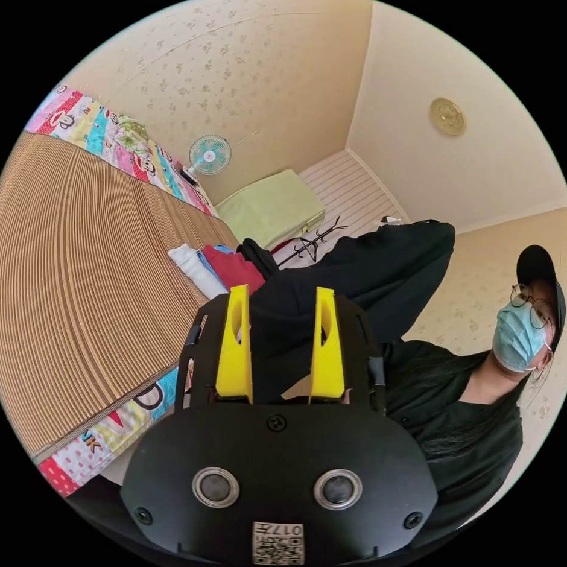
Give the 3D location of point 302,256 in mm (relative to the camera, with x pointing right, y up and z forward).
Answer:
(302, 426, 2673)

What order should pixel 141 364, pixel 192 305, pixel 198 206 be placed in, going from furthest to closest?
pixel 198 206
pixel 192 305
pixel 141 364

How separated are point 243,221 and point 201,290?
194.5 centimetres

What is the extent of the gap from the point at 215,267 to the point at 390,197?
324.5 cm

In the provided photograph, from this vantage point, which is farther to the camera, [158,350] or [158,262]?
[158,262]

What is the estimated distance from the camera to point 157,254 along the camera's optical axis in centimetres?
48.3

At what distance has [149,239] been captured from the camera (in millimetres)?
479

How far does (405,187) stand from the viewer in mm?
1980

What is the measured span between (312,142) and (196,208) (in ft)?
7.12

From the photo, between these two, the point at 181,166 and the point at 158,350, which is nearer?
the point at 158,350

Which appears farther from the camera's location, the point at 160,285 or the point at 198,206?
the point at 198,206

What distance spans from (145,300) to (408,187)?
10.193 ft

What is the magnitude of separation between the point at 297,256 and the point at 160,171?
7.078 feet

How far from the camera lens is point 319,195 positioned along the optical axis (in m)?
2.68

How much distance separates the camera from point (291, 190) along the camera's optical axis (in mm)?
2373

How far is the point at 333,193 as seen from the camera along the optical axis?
265.1 cm

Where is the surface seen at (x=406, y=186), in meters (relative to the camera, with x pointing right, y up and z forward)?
(1.859, 1.485, 1.926)

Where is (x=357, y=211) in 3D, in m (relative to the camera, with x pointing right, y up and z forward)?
(1.265, 1.246, 2.620)

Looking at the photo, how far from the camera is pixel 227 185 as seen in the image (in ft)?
6.71

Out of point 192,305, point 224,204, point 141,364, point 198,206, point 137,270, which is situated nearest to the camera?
point 141,364

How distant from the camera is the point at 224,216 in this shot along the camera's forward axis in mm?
2283

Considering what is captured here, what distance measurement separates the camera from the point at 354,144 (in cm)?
222.7

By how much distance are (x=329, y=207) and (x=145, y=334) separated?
2957 millimetres
